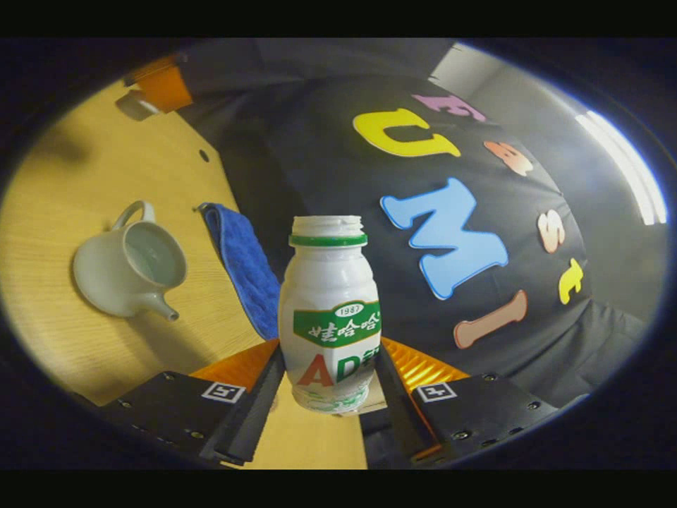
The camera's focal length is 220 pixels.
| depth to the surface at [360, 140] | 50.0 cm. |
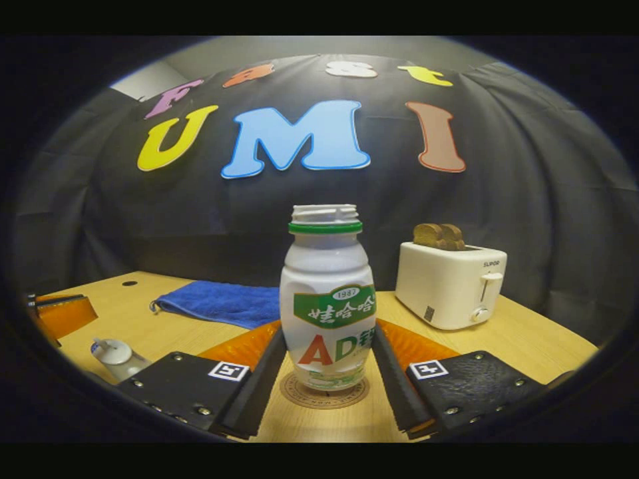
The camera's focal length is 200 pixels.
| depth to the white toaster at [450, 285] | 24.1 cm. |
